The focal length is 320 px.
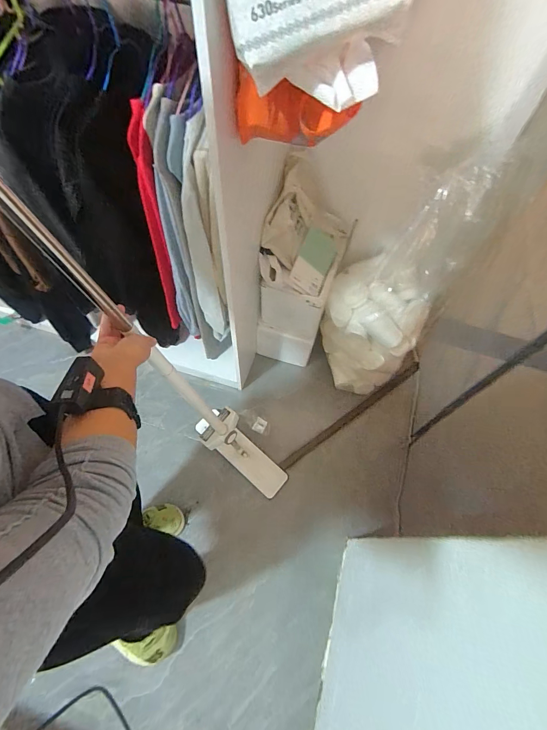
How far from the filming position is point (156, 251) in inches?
34.13

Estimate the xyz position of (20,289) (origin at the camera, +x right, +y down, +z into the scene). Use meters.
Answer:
(-0.882, -0.265, 1.130)

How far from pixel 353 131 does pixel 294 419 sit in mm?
1012

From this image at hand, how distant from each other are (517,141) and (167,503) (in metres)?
1.387

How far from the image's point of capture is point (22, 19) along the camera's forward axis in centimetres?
67.5

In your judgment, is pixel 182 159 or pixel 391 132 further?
pixel 391 132

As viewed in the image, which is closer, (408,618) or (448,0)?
(448,0)

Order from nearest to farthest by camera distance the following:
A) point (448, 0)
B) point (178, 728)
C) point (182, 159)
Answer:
point (182, 159) < point (448, 0) < point (178, 728)

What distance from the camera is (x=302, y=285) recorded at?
3.433ft

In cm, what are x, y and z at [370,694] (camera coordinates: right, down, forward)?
(29.6, 100.6, 98.6)

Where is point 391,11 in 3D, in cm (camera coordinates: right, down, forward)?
(13.6, -41.0, 37.4)

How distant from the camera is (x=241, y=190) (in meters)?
1.004

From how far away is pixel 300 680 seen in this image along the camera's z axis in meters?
0.918

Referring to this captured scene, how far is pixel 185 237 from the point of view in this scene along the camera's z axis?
791mm

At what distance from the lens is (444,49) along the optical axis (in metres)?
0.830

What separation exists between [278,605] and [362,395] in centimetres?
79.4

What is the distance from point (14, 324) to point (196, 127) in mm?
1300

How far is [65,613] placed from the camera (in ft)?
0.727

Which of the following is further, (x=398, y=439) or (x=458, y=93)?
(x=398, y=439)

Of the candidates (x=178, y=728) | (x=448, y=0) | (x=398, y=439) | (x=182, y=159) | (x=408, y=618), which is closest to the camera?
(x=182, y=159)

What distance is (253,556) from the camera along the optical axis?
106.8cm

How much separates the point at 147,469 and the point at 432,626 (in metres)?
1.078

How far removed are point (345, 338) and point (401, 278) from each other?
27.4cm
